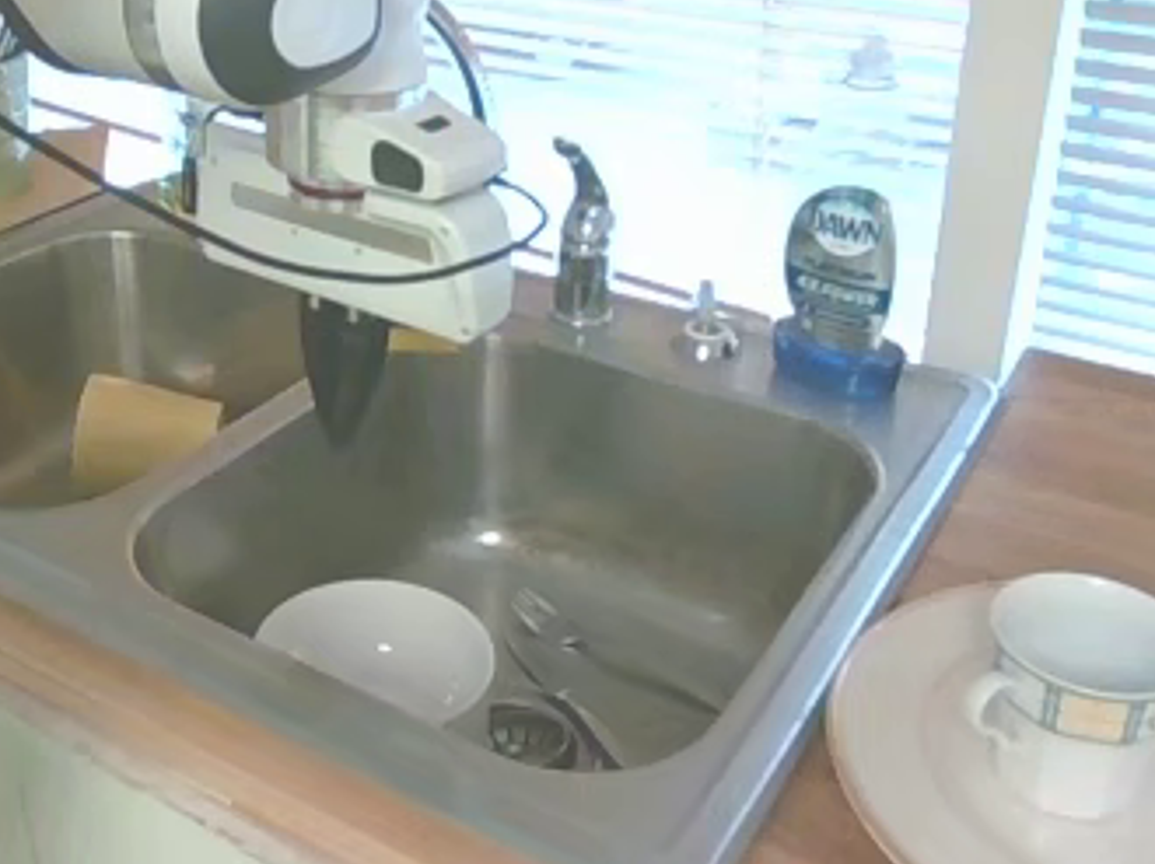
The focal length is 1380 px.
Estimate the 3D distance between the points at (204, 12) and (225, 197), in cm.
21.0
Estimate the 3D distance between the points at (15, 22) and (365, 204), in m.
0.19
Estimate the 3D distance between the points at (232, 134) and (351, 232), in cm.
10.3
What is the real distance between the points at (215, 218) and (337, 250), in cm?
9.3
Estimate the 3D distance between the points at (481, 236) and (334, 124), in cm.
9.3
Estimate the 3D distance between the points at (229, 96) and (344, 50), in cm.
5.9
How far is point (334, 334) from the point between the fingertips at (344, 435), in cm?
6.9
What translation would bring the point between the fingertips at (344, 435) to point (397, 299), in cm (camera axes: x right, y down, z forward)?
3.3, -8.0, -8.4
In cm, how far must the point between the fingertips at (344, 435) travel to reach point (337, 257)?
12.3
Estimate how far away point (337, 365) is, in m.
0.78
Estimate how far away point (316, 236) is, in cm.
75.1
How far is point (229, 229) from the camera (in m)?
0.79
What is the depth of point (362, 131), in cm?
68.5
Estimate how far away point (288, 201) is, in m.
0.76
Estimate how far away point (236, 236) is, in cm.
79.0
